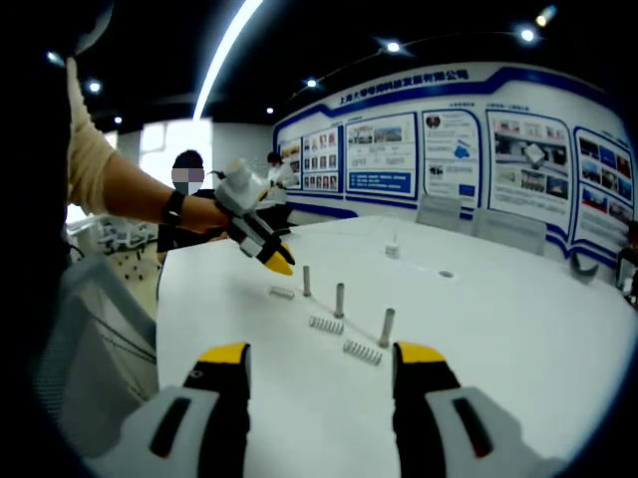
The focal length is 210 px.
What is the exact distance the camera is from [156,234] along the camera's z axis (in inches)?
134.43

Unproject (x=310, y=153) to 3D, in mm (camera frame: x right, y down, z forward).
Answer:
(-218, -1698, 3571)

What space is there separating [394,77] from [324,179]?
80.27 inches

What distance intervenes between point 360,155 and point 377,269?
8.486ft

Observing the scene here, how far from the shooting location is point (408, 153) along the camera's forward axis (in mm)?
2121

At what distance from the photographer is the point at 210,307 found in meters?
0.329

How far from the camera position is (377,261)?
54.9cm

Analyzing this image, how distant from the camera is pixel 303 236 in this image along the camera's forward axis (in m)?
0.804

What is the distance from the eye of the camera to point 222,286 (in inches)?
16.00

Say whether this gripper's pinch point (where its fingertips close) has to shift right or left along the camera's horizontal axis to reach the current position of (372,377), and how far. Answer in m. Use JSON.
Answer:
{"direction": "right", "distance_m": 0.053}

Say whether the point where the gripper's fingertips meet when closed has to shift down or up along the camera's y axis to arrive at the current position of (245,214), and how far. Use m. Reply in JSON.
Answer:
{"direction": "up", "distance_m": 0.117}

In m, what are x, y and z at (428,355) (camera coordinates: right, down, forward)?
(0.052, 0.054, 0.084)

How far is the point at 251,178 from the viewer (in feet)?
0.930

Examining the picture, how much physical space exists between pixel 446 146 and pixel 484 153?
0.443m

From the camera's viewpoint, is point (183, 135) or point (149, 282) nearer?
point (149, 282)

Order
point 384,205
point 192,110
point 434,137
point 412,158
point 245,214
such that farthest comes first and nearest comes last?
point 192,110
point 384,205
point 412,158
point 434,137
point 245,214

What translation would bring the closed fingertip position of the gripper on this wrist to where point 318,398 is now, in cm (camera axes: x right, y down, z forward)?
(-0.8, 9.6, 5.0)

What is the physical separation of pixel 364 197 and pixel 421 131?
4.024 ft

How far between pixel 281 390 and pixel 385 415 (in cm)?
11.2

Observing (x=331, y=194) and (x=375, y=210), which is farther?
(x=331, y=194)

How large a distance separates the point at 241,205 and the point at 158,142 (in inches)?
189.29

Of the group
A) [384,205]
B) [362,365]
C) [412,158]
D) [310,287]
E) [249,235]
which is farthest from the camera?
[384,205]

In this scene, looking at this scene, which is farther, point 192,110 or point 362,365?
point 192,110

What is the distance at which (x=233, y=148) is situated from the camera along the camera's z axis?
13.606ft

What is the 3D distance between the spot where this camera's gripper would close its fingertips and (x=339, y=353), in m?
0.142

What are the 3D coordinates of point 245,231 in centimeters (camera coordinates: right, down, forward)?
(-11.5, -2.2, 29.9)

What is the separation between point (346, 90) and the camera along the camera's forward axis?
254.5 centimetres
